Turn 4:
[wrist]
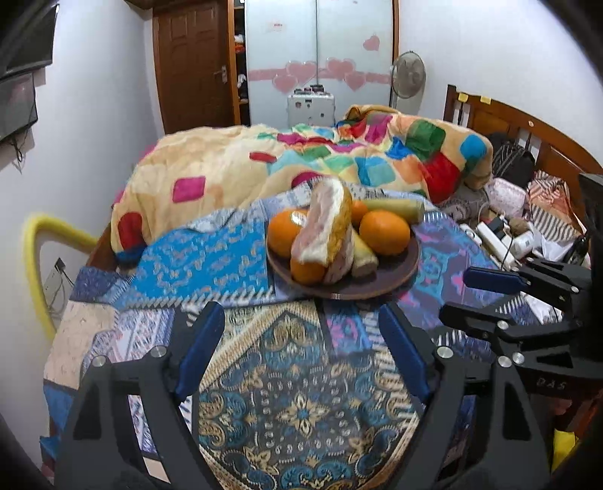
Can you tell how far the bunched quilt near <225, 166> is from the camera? 0.58 metres
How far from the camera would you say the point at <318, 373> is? 0.17 metres
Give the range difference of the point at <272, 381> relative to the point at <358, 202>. -0.12 metres
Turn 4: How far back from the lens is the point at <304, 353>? 0.19 metres
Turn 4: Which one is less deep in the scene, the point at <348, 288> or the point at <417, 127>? The point at <348, 288>
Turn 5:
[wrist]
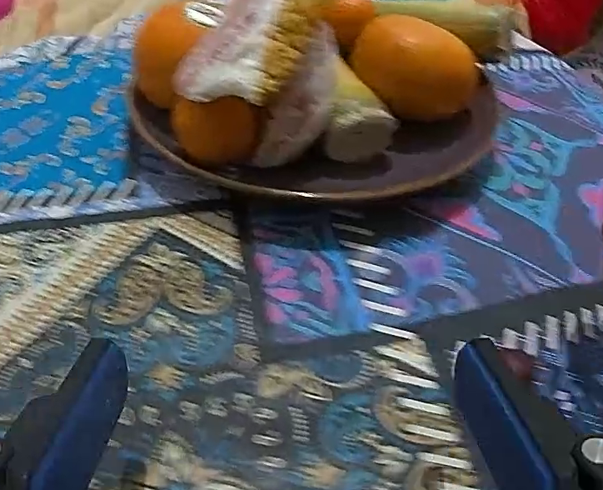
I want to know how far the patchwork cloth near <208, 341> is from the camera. 0.17 metres
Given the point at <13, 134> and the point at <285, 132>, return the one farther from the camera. The point at <13, 134>
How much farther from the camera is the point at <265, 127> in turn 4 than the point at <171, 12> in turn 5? 0.73 metres
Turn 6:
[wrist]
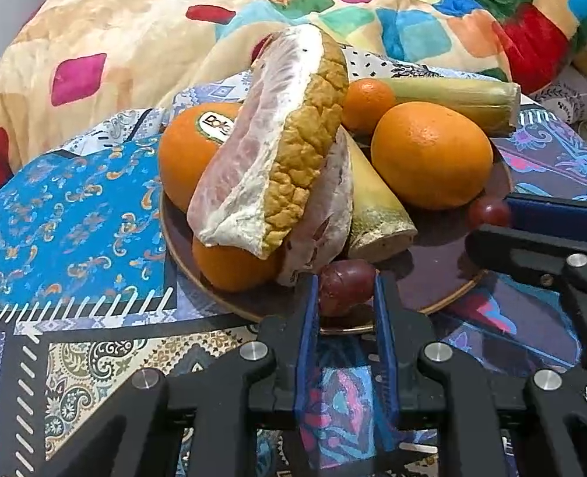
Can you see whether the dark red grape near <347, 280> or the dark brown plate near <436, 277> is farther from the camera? The dark brown plate
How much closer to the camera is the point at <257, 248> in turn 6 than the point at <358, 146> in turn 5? 0.11 metres
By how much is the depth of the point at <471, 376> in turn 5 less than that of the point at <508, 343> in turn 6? 0.03 metres
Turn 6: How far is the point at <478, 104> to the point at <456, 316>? 0.11 metres
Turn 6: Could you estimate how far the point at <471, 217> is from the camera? 0.13 metres
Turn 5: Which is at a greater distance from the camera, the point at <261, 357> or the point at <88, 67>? The point at <88, 67>
